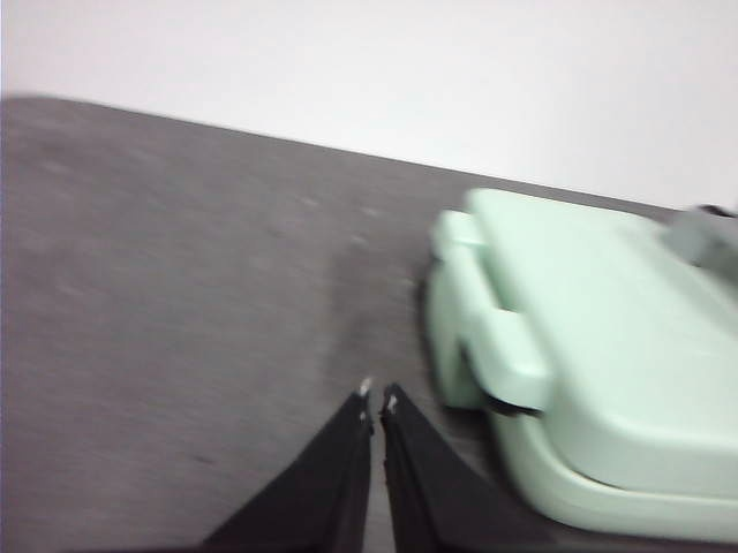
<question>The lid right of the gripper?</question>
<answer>Yes.</answer>
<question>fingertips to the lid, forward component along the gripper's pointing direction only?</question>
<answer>13.5 cm.</answer>
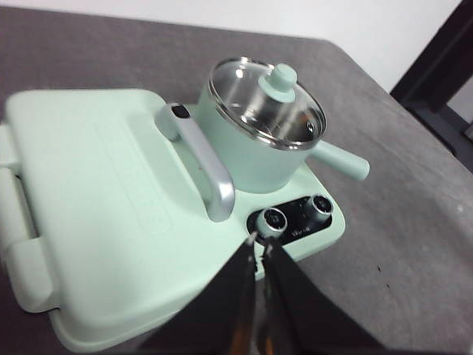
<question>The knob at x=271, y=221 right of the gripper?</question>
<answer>Yes.</answer>
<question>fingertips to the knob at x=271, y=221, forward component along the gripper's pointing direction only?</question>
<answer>25.2 cm.</answer>
